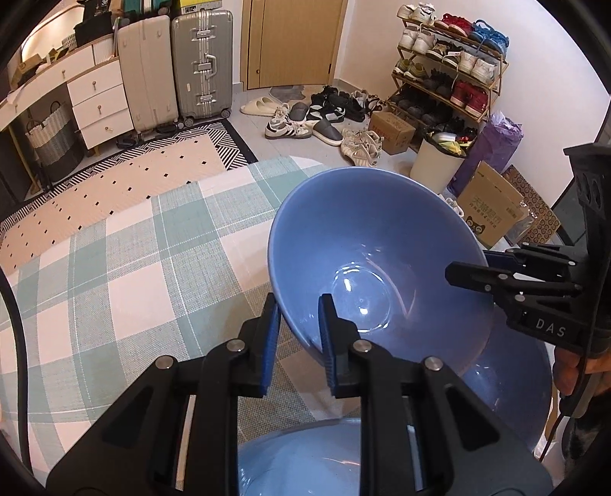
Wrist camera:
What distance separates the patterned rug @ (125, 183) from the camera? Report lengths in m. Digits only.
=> 0.861
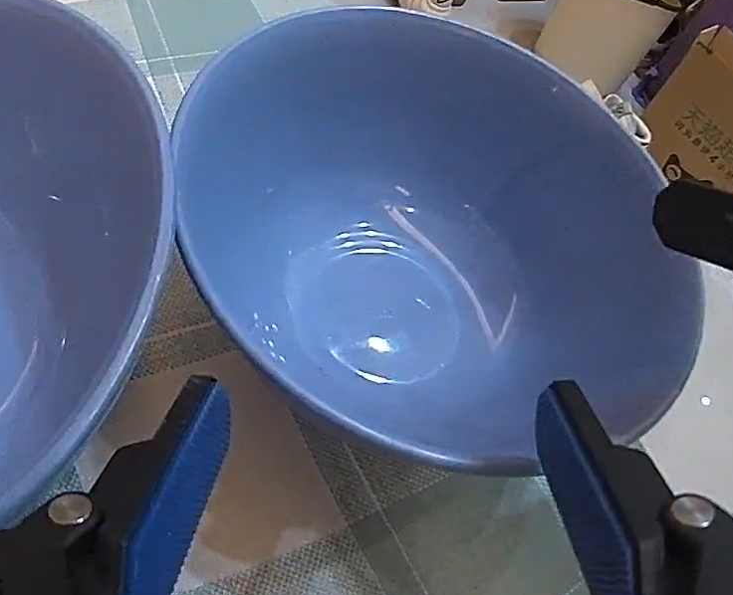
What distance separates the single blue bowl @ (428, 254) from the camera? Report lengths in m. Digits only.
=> 0.235
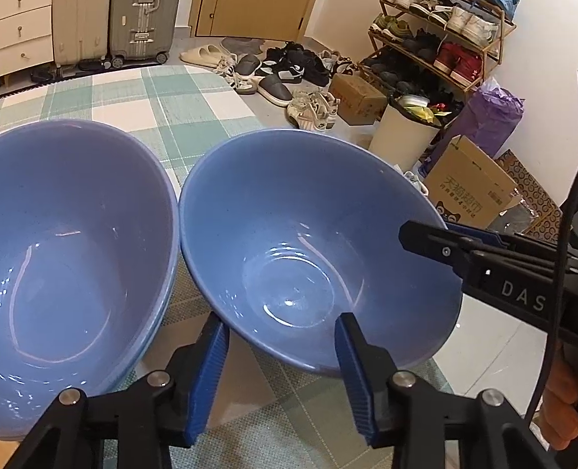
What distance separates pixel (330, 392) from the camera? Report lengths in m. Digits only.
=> 0.184
